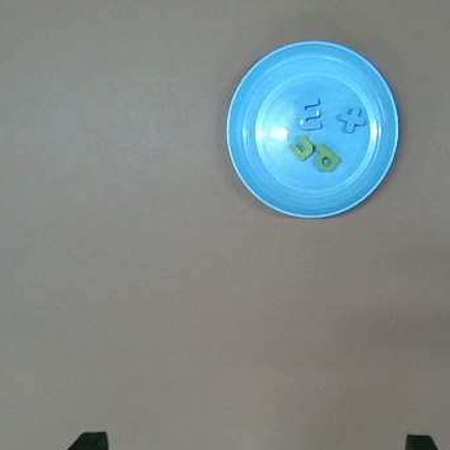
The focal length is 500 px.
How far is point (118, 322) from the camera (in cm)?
66.4
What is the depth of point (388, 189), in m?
0.613
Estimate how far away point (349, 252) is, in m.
0.630
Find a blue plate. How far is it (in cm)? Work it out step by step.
Position in the image: (314, 119)
Opposite edges: (312, 42), (312, 217)
Span in pixels = 217 - 42 = 175 px
Real span ≈ 19.9 cm
Depth = focal length × real span / span in pixels = 500 × 19.9 / 175 = 56.9 cm
